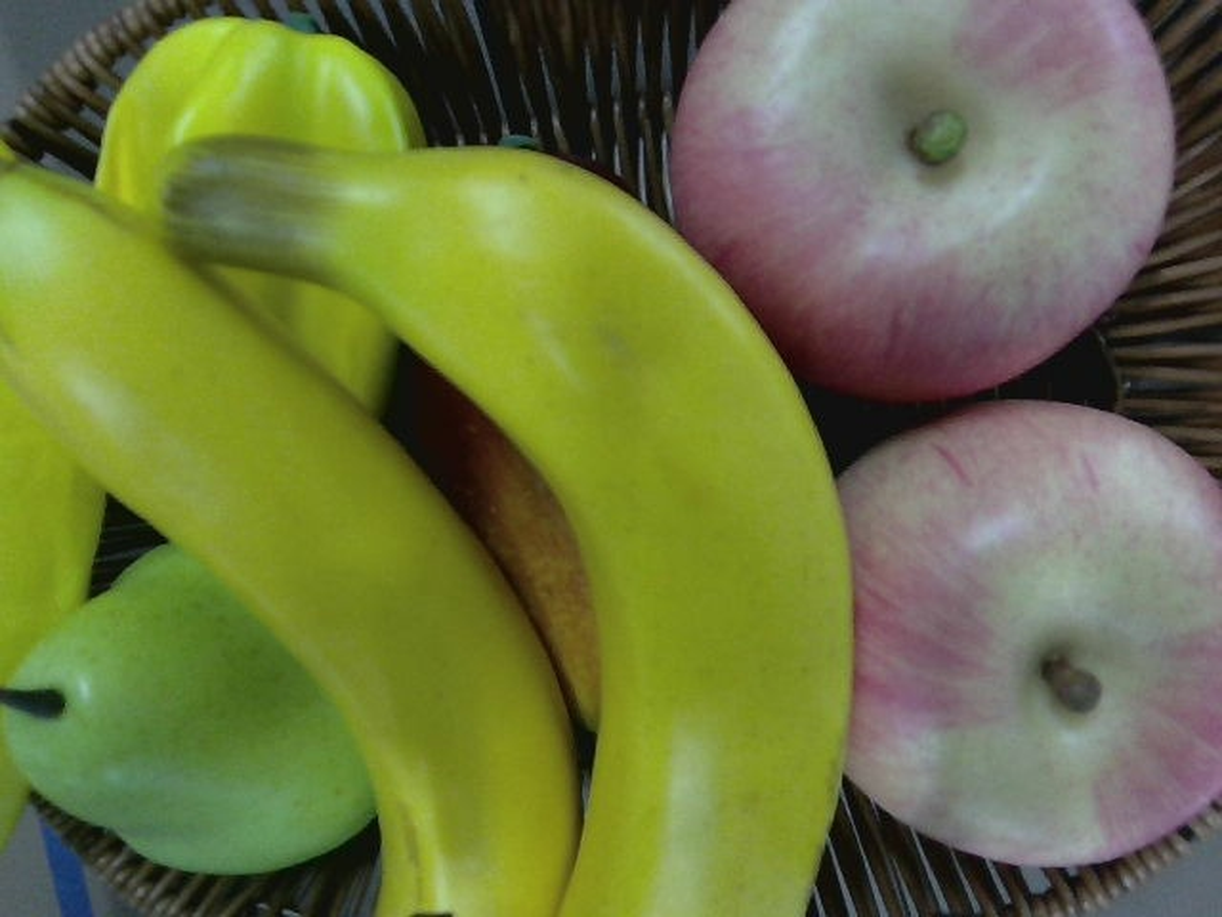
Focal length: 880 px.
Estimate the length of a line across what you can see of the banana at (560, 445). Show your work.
Physical size ≈ 12.3 cm
Endpoints: (392, 155), (812, 881)
Apparent size = sqrt((812 - 392)^2 + (881 - 155)^2) = 839 px
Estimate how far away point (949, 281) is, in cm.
13.4
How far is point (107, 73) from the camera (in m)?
0.184
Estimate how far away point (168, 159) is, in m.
0.115
